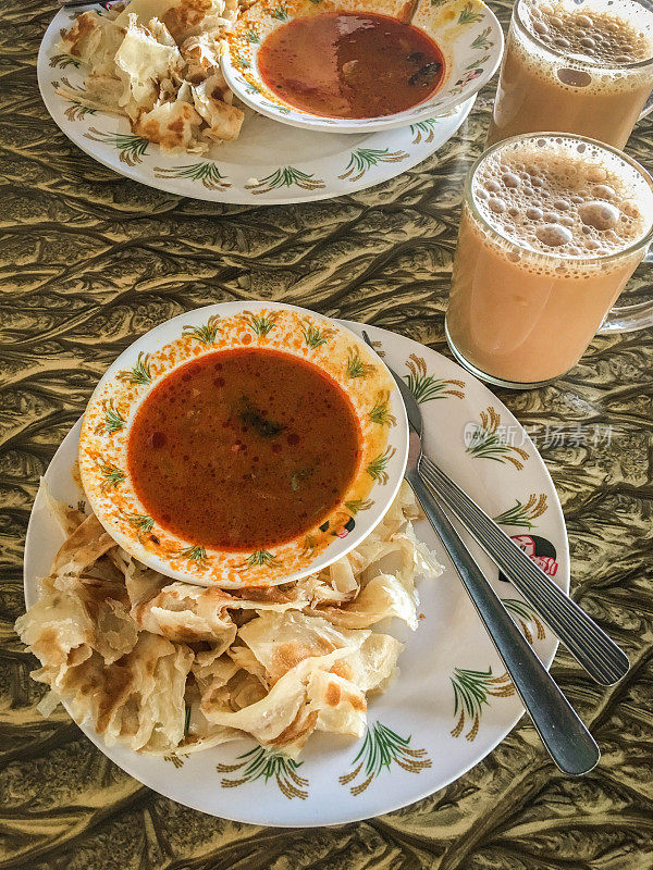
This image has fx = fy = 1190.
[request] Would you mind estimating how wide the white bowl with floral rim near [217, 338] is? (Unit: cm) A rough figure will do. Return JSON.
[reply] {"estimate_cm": 15}
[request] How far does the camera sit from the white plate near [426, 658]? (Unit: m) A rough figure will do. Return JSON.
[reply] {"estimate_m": 0.52}
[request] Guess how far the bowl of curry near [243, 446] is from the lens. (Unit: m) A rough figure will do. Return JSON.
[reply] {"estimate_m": 0.55}
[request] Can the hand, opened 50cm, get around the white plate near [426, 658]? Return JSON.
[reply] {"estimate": true}
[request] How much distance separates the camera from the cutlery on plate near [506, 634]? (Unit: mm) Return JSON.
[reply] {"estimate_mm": 510}
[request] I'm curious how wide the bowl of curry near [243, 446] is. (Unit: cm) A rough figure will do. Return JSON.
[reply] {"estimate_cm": 15}
